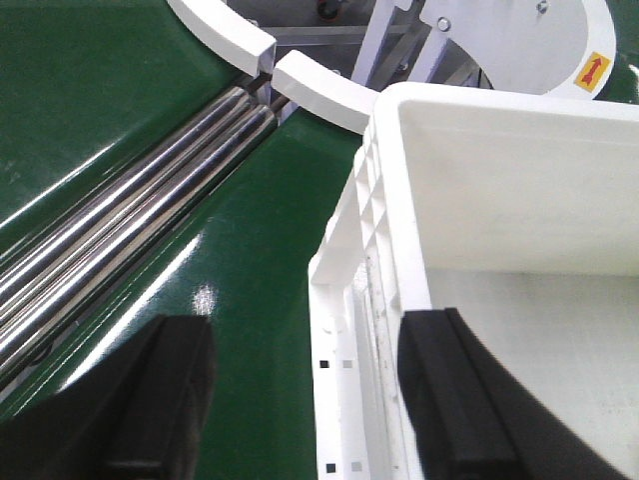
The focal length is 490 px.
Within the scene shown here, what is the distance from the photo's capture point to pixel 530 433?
7.4cm

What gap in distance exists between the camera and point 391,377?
0.225m

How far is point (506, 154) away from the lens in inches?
12.64

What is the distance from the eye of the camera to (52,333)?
1.345 ft

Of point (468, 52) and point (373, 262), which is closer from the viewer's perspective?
point (373, 262)

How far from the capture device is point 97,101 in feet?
1.759

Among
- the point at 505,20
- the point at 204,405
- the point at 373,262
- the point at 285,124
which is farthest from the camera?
the point at 505,20

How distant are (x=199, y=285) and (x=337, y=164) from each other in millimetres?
197

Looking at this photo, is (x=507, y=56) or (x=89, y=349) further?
(x=507, y=56)

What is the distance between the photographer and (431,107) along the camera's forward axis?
0.286 meters

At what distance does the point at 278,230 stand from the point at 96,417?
0.400m

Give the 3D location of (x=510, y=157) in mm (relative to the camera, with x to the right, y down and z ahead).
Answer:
(131, -40, 323)

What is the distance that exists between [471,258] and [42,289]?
1.239ft

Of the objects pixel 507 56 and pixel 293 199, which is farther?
pixel 507 56

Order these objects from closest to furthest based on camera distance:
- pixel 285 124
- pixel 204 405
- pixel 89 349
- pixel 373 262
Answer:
1. pixel 204 405
2. pixel 373 262
3. pixel 89 349
4. pixel 285 124

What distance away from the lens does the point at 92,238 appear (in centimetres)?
45.0

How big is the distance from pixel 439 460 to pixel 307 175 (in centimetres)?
44.3

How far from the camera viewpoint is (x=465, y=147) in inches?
12.34

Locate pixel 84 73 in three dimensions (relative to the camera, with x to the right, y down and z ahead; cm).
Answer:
(-25.0, -16.2, 55.3)

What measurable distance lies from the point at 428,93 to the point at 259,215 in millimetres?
237

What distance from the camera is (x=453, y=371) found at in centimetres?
8.9

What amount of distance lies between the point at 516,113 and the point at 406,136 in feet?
0.209

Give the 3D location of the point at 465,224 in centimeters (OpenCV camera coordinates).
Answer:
(12.4, 0.4, 39.4)
